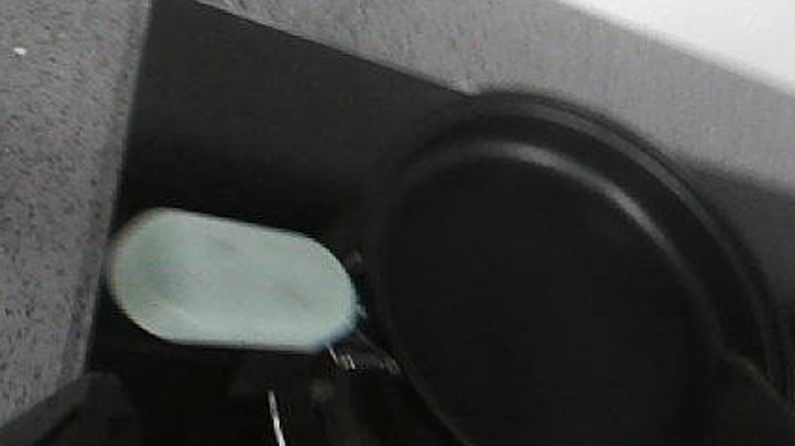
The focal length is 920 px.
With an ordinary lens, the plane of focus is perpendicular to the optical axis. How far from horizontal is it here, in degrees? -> 42 deg
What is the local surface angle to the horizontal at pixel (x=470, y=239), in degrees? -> 1 deg
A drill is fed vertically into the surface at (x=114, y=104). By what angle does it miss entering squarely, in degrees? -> 0 deg
